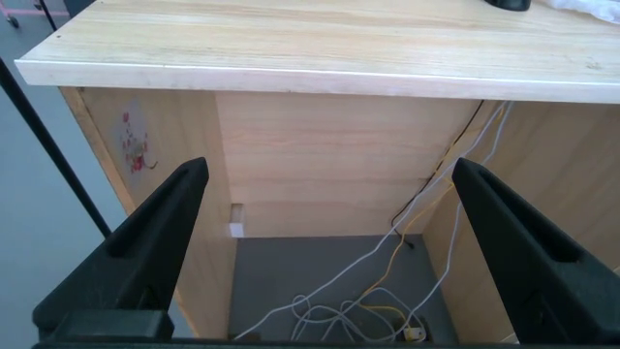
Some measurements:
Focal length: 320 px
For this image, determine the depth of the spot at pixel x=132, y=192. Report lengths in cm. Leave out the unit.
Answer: 40.8
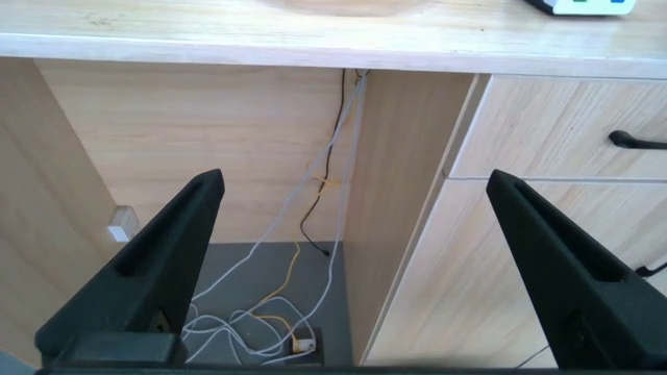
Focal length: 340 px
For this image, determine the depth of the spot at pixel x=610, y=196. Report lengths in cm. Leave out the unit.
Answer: 48.2
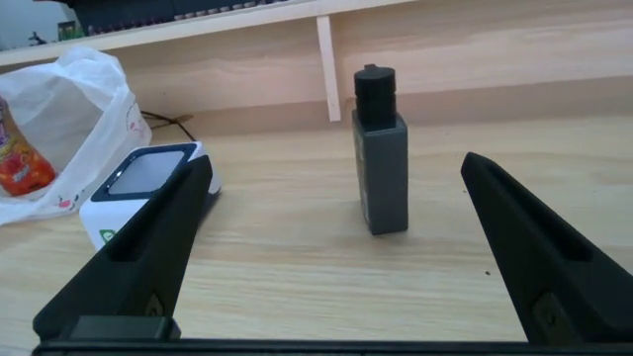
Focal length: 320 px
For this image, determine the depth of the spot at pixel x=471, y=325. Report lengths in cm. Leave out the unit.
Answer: 20.6
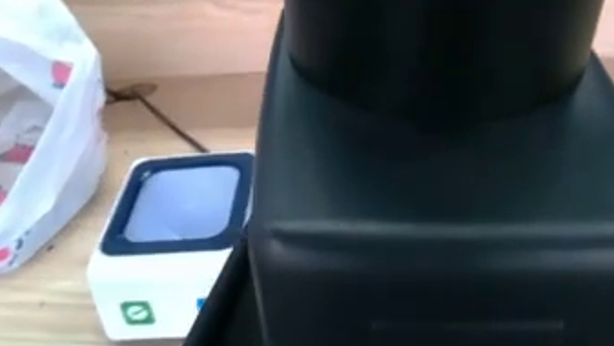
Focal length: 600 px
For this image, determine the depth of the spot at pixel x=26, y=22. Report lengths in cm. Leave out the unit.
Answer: 49.4
